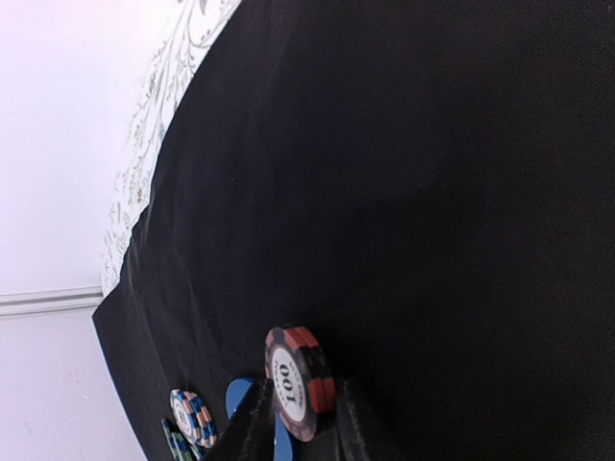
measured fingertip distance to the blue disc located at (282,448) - 46 millimetres
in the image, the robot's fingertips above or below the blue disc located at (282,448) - above
